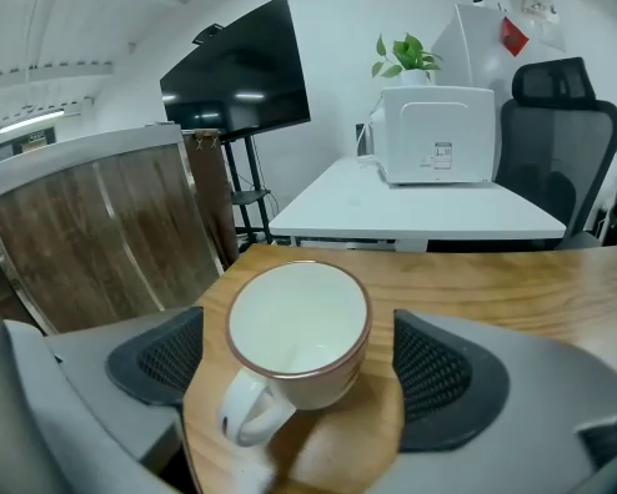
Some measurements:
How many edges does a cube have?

12 edges

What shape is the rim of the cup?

The rim of the cup is round.

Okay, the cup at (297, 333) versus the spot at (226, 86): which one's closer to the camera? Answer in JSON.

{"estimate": "cup at (297, 333)"}

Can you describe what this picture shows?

A gripper's two dark fingers are on either side of a white cup on a wooden surface, with a white table, a white boxy appliance, a potted plant, an office chair and a large dark screen in the background.

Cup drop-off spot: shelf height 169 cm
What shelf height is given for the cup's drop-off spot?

The shelf height given is 169 cm.

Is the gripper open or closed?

The gripper is open, with its two fingers apart.

